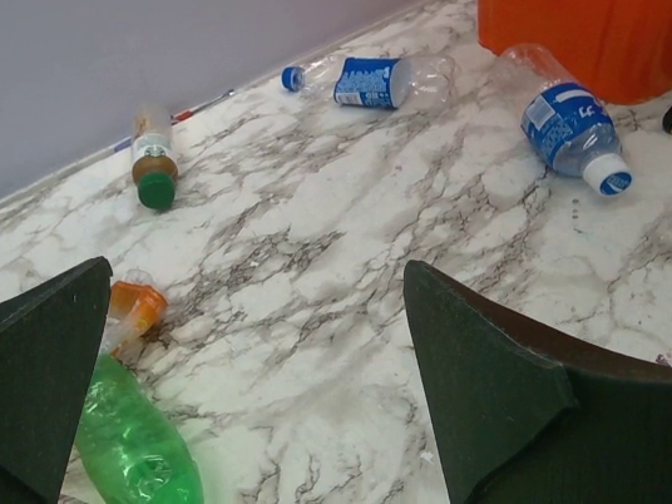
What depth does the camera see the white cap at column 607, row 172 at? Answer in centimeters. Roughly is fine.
40 cm

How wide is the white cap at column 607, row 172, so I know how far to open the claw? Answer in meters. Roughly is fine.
0.03 m

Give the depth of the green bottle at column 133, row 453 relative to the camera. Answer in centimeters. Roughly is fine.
31 cm

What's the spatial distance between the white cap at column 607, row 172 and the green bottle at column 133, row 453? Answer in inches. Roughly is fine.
16 in

